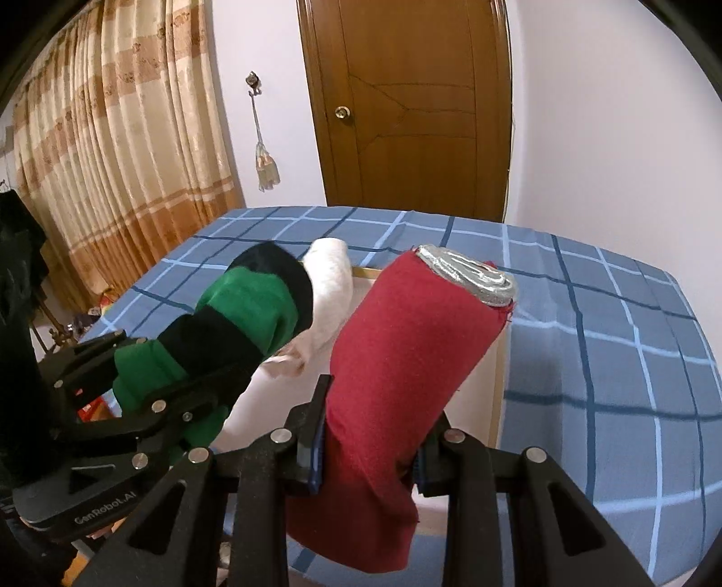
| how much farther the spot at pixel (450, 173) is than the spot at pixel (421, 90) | 25.5 cm |
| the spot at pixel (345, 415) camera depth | 8.2 cm |
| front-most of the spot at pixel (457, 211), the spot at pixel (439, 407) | the spot at pixel (439, 407) |
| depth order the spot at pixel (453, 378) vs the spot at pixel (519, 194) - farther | the spot at pixel (519, 194) |
